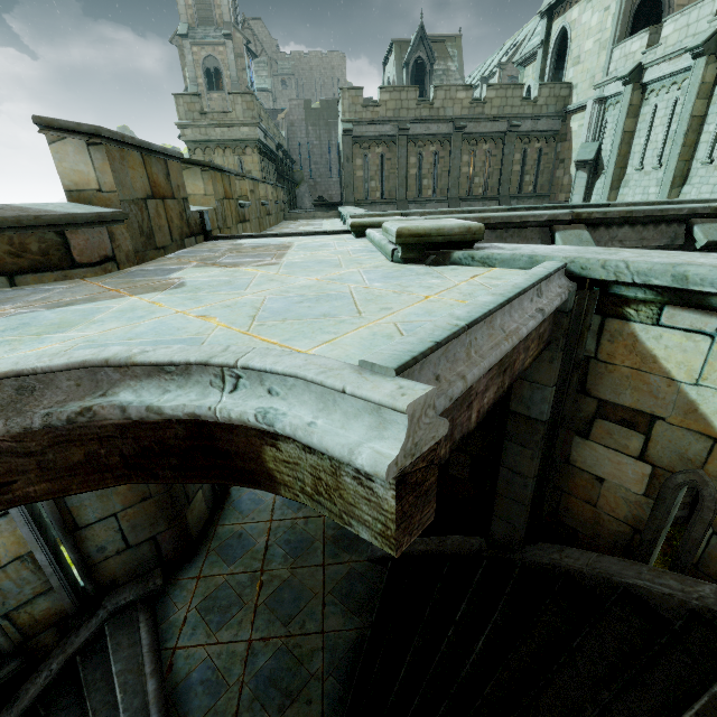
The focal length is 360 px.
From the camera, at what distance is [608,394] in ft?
10.9

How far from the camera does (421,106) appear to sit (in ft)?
65.7

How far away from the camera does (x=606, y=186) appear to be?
17750 millimetres

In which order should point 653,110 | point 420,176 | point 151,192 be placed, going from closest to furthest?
point 151,192, point 653,110, point 420,176

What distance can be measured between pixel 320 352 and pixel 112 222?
378 centimetres

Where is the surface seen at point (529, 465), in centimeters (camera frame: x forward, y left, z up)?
(369, -176, -110)

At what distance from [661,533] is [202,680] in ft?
17.1

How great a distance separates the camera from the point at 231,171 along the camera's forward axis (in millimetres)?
9062

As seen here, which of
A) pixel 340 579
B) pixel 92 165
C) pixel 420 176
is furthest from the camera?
pixel 420 176

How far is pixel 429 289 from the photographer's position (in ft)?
9.11

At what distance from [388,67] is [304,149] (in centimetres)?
1270

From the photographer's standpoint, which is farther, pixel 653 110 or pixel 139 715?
pixel 653 110

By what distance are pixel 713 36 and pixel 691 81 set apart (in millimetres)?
1247

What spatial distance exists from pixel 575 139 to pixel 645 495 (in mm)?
23721

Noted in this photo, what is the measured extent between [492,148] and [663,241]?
53.8 ft

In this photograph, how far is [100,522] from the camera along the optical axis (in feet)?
15.3

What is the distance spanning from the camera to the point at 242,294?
2.87m

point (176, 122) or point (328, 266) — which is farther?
point (176, 122)

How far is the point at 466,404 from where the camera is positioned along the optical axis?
1856 millimetres

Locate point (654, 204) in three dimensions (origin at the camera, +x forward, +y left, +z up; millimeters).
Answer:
(11023, -9112, 4737)

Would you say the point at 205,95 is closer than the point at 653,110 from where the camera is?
No

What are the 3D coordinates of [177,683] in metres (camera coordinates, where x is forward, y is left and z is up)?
(4.21, 2.13, -3.83)

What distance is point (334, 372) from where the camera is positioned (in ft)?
4.52
